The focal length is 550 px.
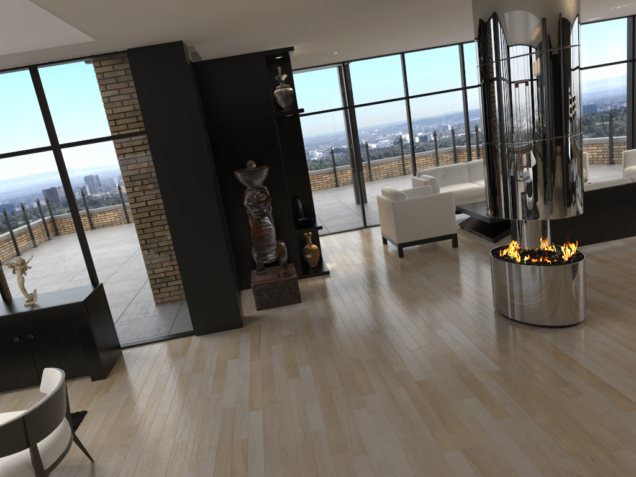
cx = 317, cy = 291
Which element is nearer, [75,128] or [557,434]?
[557,434]

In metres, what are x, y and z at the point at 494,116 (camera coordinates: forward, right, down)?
(4.21, 1.36, -1.34)

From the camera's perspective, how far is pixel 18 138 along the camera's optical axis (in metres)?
5.00

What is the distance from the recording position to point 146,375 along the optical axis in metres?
4.82

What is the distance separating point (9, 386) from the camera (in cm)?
490

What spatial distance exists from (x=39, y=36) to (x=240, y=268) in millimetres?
3374

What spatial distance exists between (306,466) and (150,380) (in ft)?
6.84

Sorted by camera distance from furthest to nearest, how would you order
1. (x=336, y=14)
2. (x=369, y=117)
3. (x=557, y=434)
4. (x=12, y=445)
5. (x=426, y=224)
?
1. (x=369, y=117)
2. (x=426, y=224)
3. (x=336, y=14)
4. (x=557, y=434)
5. (x=12, y=445)

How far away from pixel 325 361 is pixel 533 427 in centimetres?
179

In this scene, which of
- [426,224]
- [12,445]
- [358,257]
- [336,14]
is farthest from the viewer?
[358,257]

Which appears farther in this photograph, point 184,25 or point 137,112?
point 137,112

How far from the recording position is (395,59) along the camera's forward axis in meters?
8.93

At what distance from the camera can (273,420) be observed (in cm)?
371

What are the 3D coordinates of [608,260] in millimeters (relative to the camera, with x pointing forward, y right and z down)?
(5796, 3069, -322)

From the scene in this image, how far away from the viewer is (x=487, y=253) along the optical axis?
22.4ft

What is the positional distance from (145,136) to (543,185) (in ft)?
11.5

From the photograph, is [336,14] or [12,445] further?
[336,14]

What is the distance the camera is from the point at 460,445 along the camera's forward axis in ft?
10.2

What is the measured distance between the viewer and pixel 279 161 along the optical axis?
21.7 feet

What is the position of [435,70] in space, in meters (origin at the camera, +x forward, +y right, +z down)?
(9.05, 1.94, -3.64)

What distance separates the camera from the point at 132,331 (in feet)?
18.4

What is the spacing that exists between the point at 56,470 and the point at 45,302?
1.82 m

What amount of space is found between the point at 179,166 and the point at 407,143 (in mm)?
5230
